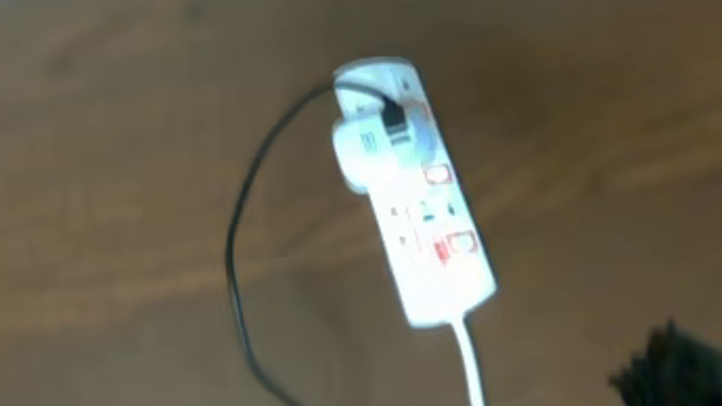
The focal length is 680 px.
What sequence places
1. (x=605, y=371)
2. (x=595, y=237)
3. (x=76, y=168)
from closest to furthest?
(x=605, y=371) → (x=595, y=237) → (x=76, y=168)

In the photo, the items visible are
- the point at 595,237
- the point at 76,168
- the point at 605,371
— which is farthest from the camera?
the point at 76,168

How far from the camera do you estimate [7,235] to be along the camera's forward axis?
1.774ft

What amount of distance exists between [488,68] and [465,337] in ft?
0.743

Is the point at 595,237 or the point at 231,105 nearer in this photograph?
the point at 595,237

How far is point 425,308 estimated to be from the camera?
49.0cm

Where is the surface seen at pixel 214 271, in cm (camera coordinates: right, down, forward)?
(-11.5, 5.3, 52.5)

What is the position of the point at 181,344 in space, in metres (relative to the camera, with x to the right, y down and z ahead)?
(-0.136, 0.106, 0.506)

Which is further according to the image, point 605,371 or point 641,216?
point 641,216

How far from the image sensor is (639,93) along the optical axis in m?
0.567

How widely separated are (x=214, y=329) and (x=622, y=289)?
29.4cm

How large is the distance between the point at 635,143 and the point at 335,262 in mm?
248

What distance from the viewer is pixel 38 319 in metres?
0.516

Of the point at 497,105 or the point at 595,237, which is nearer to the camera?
the point at 595,237

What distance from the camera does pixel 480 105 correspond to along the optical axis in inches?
22.38

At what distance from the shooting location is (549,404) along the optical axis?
1.584 ft

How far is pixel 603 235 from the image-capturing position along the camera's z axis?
525 millimetres

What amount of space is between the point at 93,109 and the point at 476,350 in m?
0.378

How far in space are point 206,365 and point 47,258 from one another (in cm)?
16.4

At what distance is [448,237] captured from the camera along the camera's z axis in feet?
1.651

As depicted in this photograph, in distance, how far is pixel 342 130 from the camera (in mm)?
500

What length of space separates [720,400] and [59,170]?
0.566 metres

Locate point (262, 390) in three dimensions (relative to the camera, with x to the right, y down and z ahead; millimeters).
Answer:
(-72, 134, 492)
